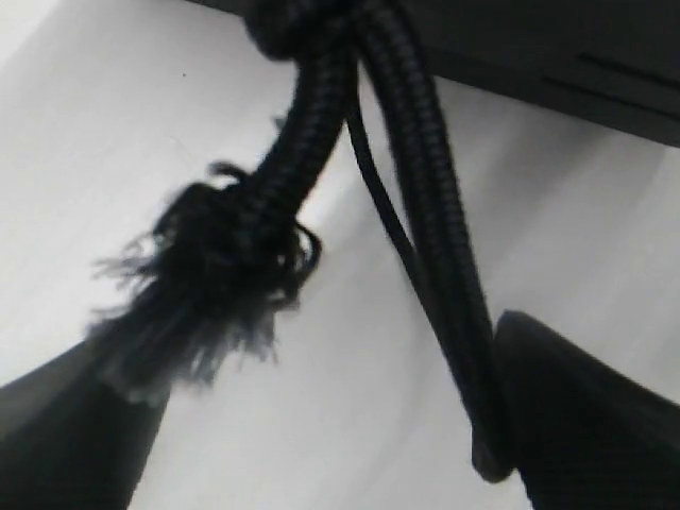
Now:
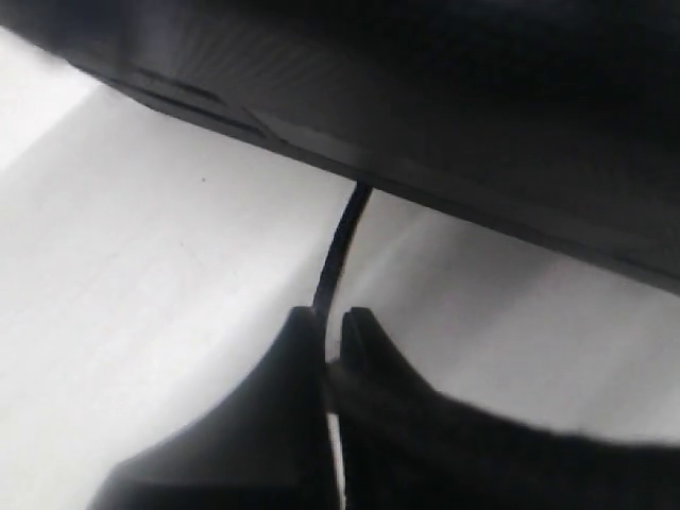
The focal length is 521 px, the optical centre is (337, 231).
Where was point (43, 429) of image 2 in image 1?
[66, 304]
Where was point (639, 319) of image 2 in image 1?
[590, 176]
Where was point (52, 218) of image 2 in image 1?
[51, 119]
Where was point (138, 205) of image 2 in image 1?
[127, 102]
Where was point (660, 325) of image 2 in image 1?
[609, 181]
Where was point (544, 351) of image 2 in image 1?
[503, 211]
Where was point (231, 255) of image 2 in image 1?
[216, 143]
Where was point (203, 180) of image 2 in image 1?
[184, 74]
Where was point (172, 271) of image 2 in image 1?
[164, 161]
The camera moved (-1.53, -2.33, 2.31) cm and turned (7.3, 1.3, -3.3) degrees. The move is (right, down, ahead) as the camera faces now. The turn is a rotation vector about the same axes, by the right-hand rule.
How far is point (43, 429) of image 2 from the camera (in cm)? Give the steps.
In image 1: (66, 304)
Lens distortion: small
Corrected for the turn = (66, 304) rotated by (-7.3, -1.3, 3.3) degrees = (38, 358)
Parallax in y = 358 - 429 = -71 px
Pixels from centre = 358 - 231 = 127 px
Depth = (focal length * move down - pixels from centre * move ahead) / parallax = (521 * (-2.33) - 127 * 2.31) / (-71) = (-1213.93 - 293.37) / (-71) = -1507.3 / (-71) = 21.2 cm
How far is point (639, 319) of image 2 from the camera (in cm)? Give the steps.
In image 1: (590, 176)
Lens distortion: small
Corrected for the turn = (590, 176) rotated by (-7.3, -1.3, 3.3) degrees = (575, 257)
Parallax in x = 575 - 639 = -64 px
Pixels from centre = 575 - 337 = 238 px
Depth = (focal length * move right - pixels from centre * move ahead) / parallax = (521 * (-1.53) - 238 * 2.31) / (-64) = (-797.13 - 549.78) / (-64) = -1346.91 / (-64) = 21.0 cm
